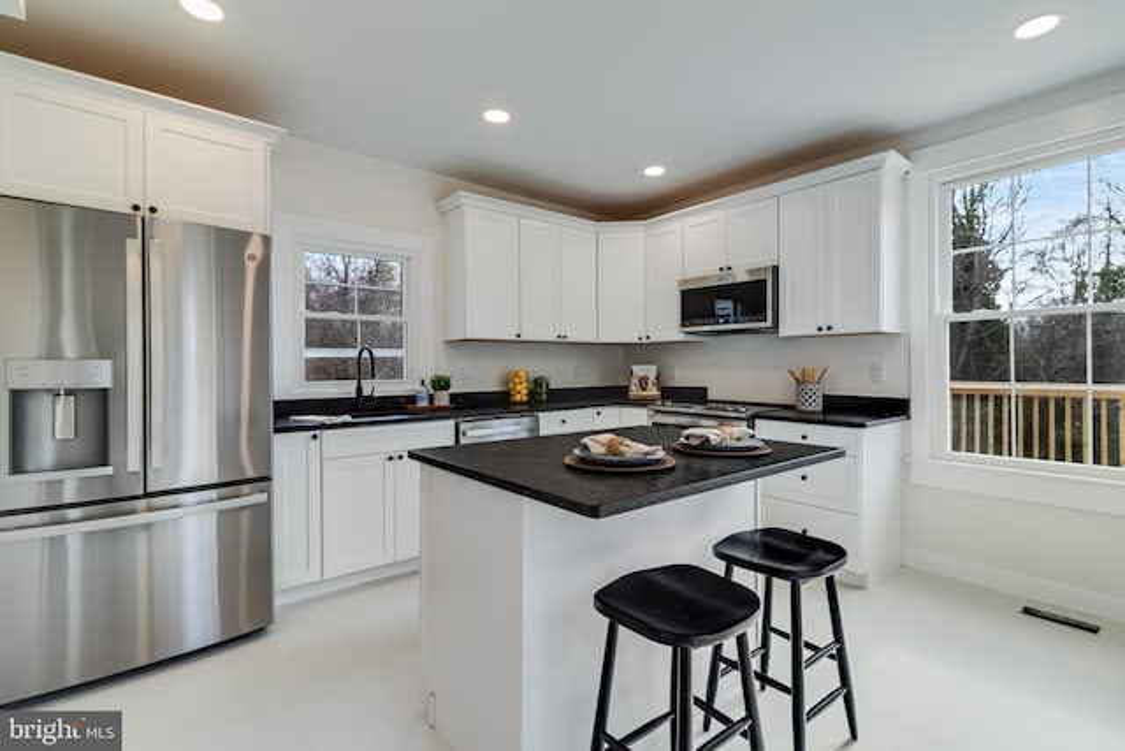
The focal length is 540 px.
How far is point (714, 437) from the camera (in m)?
1.839
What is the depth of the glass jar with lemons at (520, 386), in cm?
422.3
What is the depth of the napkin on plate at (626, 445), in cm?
161.3
